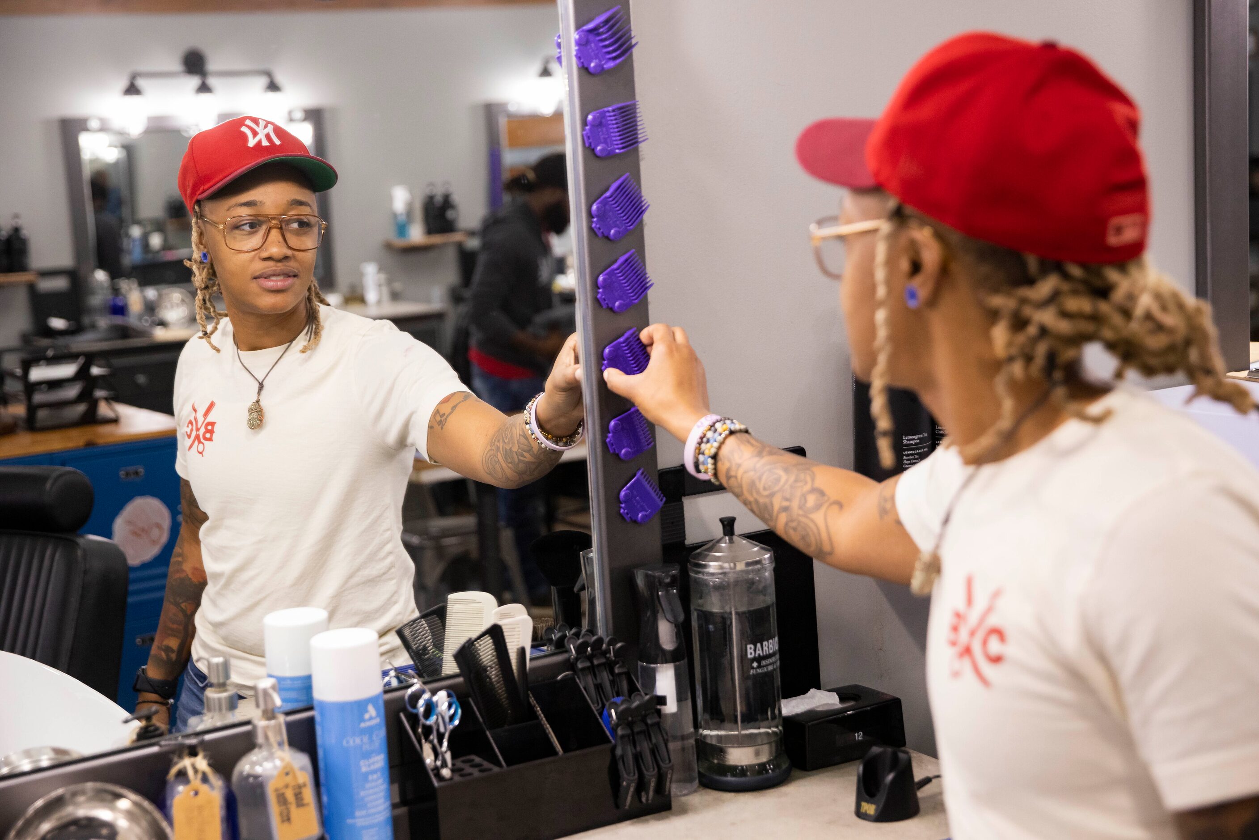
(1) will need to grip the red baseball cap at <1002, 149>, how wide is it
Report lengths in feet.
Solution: 0.5
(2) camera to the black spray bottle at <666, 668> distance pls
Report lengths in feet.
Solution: 6.3
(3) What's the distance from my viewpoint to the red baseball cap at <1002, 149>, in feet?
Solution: 4.3
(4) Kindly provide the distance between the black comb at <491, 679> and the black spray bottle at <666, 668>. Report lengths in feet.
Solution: 0.7
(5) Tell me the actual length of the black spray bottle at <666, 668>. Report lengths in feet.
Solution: 0.8
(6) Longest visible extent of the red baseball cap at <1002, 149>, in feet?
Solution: 0.8
